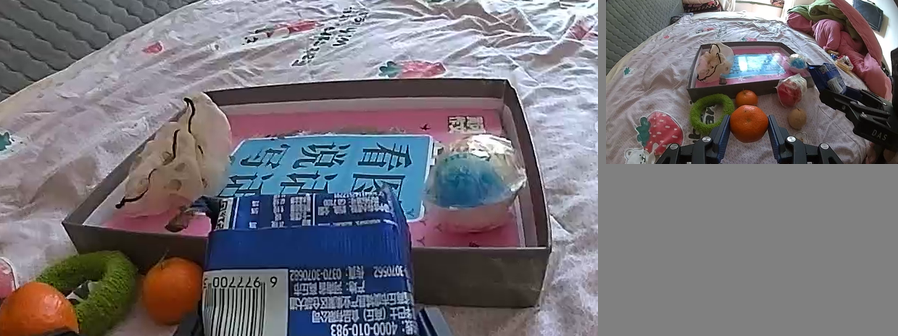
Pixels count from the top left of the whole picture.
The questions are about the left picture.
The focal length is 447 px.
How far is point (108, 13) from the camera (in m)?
0.945
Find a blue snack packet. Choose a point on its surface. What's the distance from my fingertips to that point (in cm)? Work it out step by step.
Where the fingertips would meet: at (318, 326), depth ≈ 12.9 cm
Blue snack packet: at (313, 298), depth ≈ 10.4 cm
Ahead = object depth - fingertip depth = 10.4 - 12.9 = -2.5 cm
Right of the fingertips ≈ -0.2 cm
Down from the fingertips ≈ -1.4 cm
Distance = sqrt(ahead^2 + right^2 + down^2) = sqrt((-2.5)^2 + (-0.2)^2 + (-1.4)^2) = 2.9 cm
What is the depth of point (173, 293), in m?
0.225
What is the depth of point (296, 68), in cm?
53.8
